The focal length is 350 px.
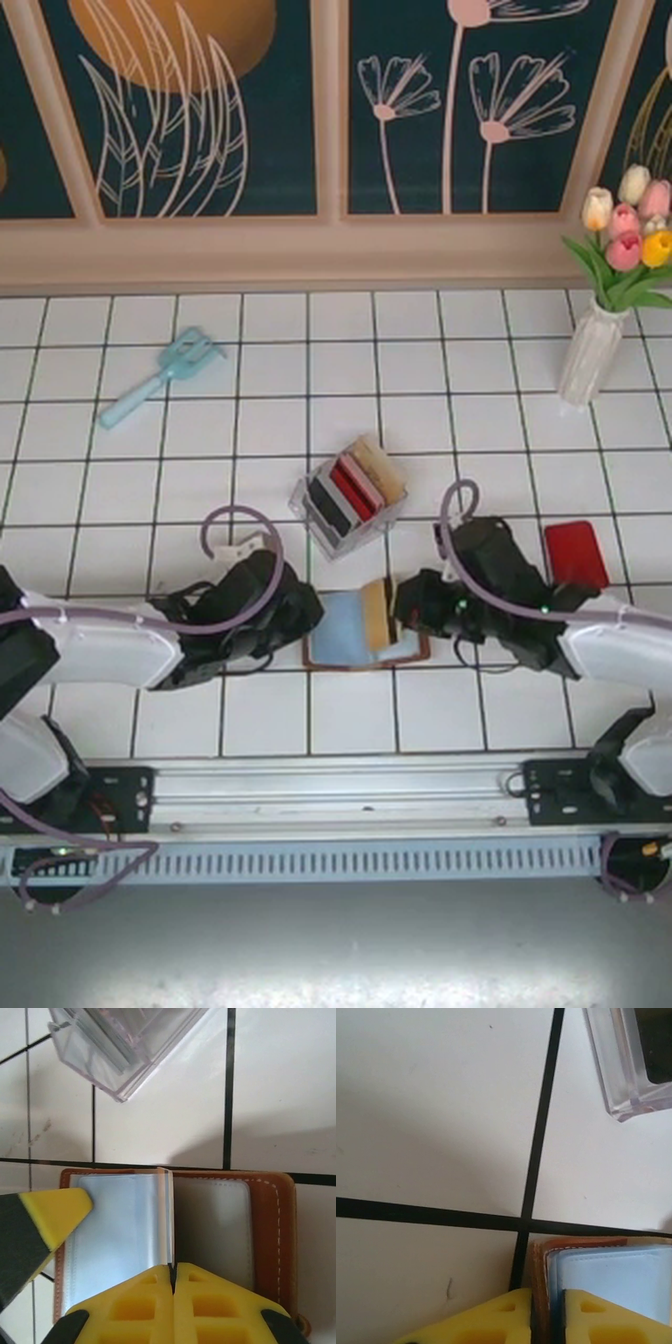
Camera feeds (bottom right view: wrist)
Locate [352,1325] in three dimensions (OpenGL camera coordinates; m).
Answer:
(-0.031, -0.031, -0.075)

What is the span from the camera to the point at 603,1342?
0.07 meters

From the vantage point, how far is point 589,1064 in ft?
0.35

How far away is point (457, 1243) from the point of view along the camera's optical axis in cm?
8.6

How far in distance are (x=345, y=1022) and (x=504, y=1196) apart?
0.05m

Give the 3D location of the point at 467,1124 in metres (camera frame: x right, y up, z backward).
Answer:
(-0.009, 0.013, -0.086)

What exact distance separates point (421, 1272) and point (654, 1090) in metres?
0.09

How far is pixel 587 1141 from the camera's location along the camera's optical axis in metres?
0.11

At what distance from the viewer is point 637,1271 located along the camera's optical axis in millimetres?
116

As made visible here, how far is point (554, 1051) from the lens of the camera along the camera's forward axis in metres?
0.10

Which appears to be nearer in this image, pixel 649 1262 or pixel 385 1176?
pixel 385 1176

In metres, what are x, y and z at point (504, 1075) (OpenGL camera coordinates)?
(0.000, 0.026, -0.091)

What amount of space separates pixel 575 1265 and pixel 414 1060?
0.07 metres

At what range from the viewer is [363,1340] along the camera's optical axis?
0.08 meters

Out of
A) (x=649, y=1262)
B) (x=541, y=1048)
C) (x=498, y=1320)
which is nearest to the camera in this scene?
(x=498, y=1320)

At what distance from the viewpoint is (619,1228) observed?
11.8cm

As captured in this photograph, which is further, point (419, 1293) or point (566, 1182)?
point (566, 1182)

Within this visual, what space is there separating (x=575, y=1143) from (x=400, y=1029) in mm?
57

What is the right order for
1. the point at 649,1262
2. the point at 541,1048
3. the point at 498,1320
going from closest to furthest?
the point at 498,1320 → the point at 541,1048 → the point at 649,1262

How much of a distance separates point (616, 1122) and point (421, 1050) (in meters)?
0.07

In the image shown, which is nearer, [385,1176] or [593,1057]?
[385,1176]

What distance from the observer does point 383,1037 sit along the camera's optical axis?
0.248ft

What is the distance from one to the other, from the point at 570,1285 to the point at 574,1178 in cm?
3.2
